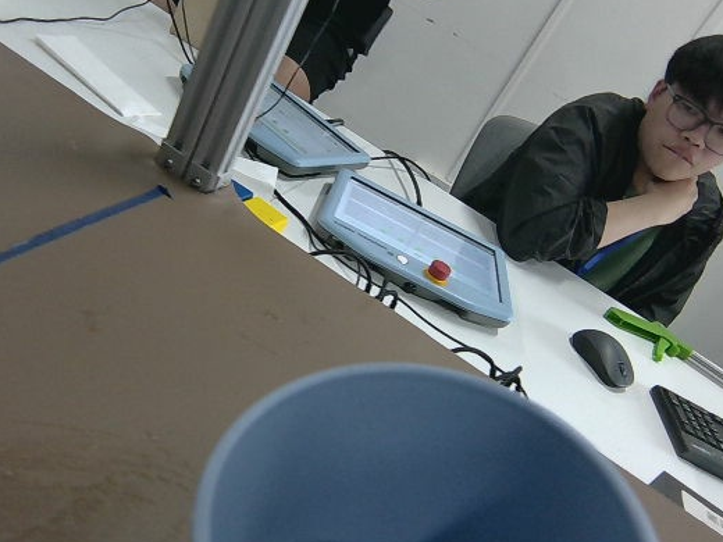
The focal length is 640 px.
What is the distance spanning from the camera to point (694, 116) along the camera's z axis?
1.06 meters

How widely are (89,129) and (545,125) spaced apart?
2.771 feet

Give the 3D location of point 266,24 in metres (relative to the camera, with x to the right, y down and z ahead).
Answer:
(-0.077, -0.199, 0.510)

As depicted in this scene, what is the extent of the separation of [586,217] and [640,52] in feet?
4.42

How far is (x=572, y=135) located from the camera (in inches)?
45.16

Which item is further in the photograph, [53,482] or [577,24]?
[577,24]

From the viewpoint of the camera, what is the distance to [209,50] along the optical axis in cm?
53.4

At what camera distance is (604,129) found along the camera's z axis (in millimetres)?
1163

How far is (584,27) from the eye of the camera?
2.19 meters

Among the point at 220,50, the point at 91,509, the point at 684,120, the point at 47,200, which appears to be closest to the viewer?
the point at 91,509

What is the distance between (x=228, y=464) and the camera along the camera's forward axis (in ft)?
0.54

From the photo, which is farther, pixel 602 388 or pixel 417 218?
pixel 417 218

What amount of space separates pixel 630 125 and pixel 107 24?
0.95 meters

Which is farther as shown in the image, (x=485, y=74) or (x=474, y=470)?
(x=485, y=74)

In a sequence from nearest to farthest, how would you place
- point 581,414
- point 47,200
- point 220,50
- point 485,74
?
1. point 47,200
2. point 220,50
3. point 581,414
4. point 485,74

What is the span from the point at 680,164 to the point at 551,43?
1.30m

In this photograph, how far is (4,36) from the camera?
0.88 m

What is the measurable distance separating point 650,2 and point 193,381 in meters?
2.20

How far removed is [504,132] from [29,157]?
1.16 m

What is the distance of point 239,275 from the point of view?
524mm

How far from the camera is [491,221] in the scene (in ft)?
4.05

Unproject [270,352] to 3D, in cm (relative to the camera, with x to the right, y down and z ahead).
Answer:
(-6.7, 5.9, 47.0)

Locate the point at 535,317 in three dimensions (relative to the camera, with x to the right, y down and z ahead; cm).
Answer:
(26.5, 7.0, 99.5)
